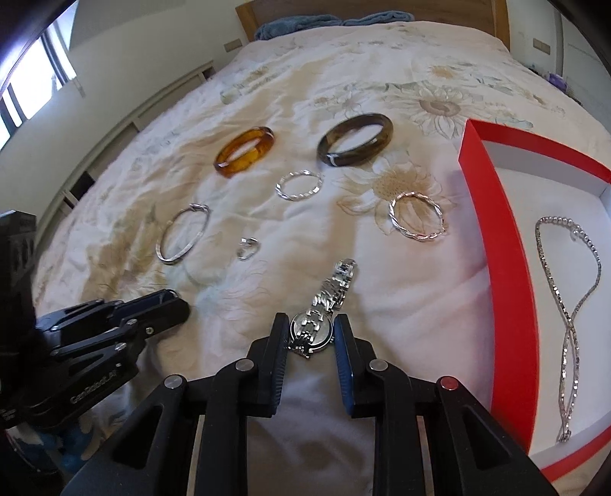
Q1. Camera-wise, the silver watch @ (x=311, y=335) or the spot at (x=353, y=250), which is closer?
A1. the silver watch @ (x=311, y=335)

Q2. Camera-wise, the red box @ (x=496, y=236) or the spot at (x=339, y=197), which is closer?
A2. the red box @ (x=496, y=236)

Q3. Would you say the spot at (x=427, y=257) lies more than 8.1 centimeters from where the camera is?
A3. yes

